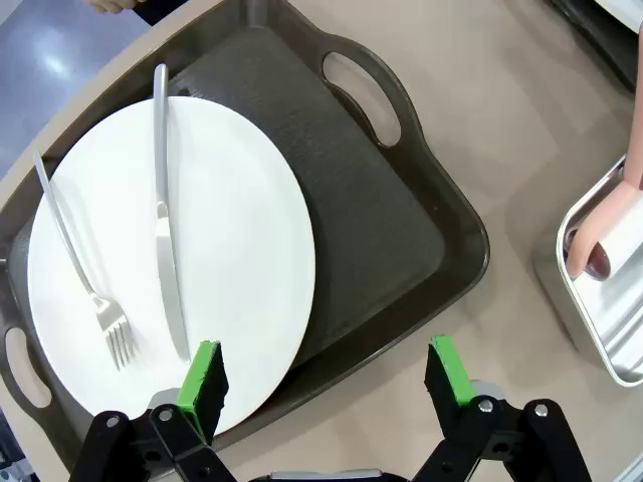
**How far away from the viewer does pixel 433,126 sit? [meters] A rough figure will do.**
0.24 m

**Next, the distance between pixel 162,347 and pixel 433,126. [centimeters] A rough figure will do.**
25 cm

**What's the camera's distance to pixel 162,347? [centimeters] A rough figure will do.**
24 cm

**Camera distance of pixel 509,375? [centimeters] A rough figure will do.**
22 cm

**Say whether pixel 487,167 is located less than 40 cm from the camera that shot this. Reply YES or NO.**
YES

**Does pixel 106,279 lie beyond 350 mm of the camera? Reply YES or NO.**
NO

